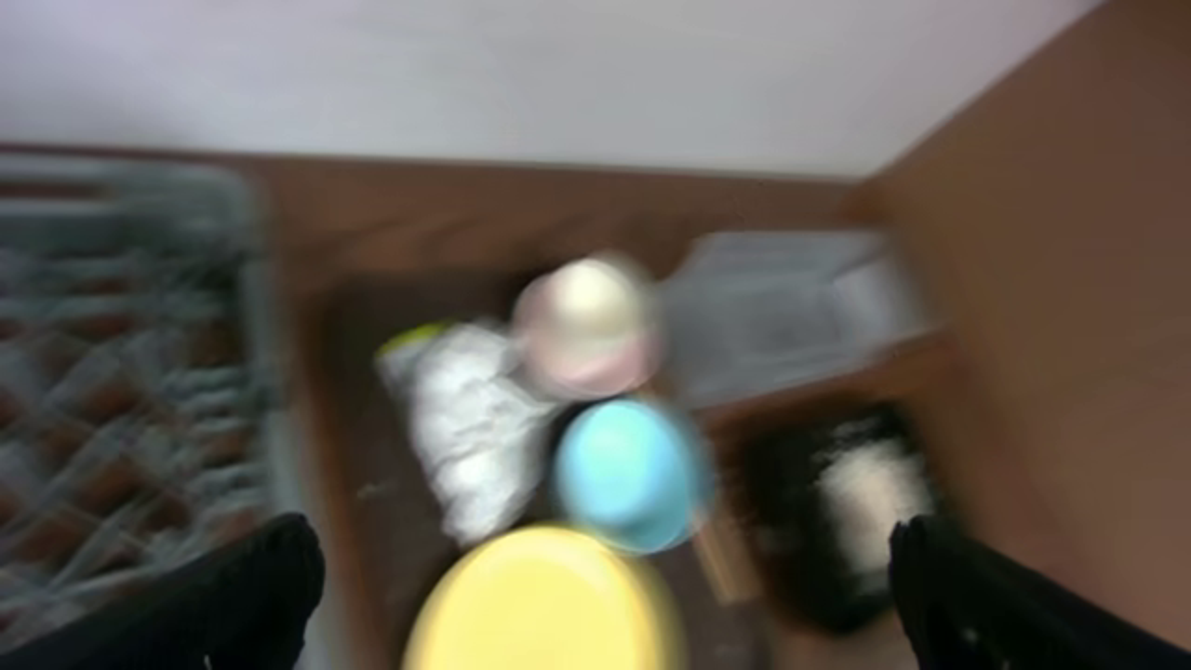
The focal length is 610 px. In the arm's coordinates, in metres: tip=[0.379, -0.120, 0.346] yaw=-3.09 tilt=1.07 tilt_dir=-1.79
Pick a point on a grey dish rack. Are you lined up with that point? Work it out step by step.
Grey dish rack: at (142, 415)
Spot straight below the gripper: (341, 659)
Gap right in the picture ≈ -0.146 m
Gap up in the picture ≈ 0.129 m
Picture right, in the arm's axes = (cos(yaw), sin(yaw)) = (cos(-3.09), sin(-3.09)) = (-0.999, -0.052)
Picture up, in the arm's axes = (-sin(yaw), cos(yaw)) = (0.052, -0.999)
Move = gap right × picture right + gap up × picture up = -0.146 × (-0.999, -0.052) + 0.129 × (0.052, -0.999) = (0.153, -0.121) m
New position = tip + move = (0.379, -0.120) + (0.153, -0.121) = (0.532, -0.241) m
Distance to move = √(0.153² + (-0.121)²) = 0.195 m
Lined up (within 0.02 m)? 0.195 ≥ 0.02, so no
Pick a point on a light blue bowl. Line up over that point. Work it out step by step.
Light blue bowl: at (629, 464)
Spot straight below the gripper: (341, 659)
Gap right in the picture ≈ 0.205 m
Gap up in the picture ≈ 0.159 m
Picture right, in the arm's axes = (cos(yaw), sin(yaw)) = (cos(-3.09), sin(-3.09)) = (-0.999, -0.052)
Picture up, in the arm's axes = (-sin(yaw), cos(yaw)) = (0.052, -0.999)
Move = gap right × picture right + gap up × picture up = 0.205 × (-0.999, -0.052) + 0.159 × (0.052, -0.999) = (-0.197, -0.170) m
New position = tip + move = (0.379, -0.120) + (-0.197, -0.170) = (0.182, -0.290) m
Distance to move = √((-0.197)² + (-0.170)²) = 0.260 m
Lined up already (within 0.02 m)? 0.260 ≥ 0.02, so no
